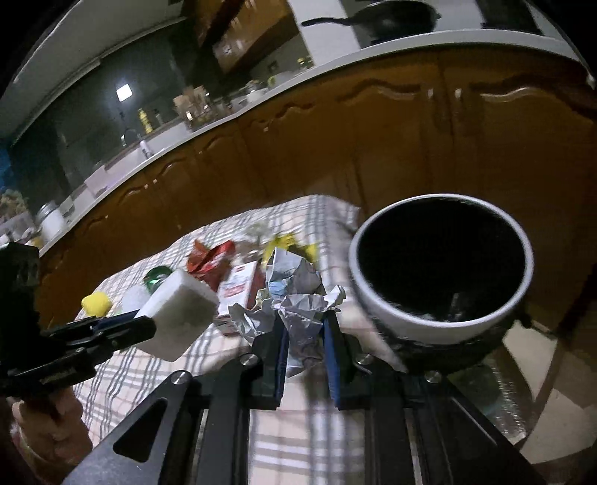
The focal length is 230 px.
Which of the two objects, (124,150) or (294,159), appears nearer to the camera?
(294,159)

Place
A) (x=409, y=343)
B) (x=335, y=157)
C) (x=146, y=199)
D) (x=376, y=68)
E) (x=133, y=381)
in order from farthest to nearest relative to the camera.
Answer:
(x=146, y=199) → (x=335, y=157) → (x=376, y=68) → (x=133, y=381) → (x=409, y=343)

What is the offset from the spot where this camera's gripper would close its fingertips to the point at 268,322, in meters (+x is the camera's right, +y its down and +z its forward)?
(-0.022, 0.004, 0.004)

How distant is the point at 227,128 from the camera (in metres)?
1.324

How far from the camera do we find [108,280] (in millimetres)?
540

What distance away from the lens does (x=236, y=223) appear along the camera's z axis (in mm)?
463

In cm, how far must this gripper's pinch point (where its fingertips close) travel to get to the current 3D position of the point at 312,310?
2.8

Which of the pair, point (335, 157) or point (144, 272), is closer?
point (144, 272)

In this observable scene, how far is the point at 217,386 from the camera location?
6.1cm

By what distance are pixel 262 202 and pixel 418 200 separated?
1516 mm

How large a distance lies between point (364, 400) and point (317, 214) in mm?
328

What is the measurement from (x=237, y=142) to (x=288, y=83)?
0.796 metres

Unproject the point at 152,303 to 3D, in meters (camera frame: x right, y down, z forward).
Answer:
(-0.121, 0.039, 0.153)

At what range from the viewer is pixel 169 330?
6.28 inches

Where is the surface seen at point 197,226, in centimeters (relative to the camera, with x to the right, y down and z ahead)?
(-73.7, -20.0, 148.1)

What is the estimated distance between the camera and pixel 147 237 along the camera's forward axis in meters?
1.299

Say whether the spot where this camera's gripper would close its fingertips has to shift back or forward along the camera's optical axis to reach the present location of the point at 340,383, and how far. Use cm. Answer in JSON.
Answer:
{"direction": "back", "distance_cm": 6.0}

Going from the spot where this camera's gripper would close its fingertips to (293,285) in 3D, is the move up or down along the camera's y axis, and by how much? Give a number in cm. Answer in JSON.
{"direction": "up", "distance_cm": 2.0}

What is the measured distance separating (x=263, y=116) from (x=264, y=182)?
1.997ft

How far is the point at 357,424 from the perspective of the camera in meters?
0.121

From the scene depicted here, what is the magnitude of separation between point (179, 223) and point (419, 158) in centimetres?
145.4

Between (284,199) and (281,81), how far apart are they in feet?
2.696

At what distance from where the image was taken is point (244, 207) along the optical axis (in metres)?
1.622

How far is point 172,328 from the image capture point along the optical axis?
0.160 meters

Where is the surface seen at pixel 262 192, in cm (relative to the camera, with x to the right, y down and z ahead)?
(-30.1, -46.3, 165.3)

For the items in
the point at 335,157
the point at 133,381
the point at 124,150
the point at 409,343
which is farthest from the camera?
the point at 124,150

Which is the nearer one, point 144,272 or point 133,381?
point 133,381
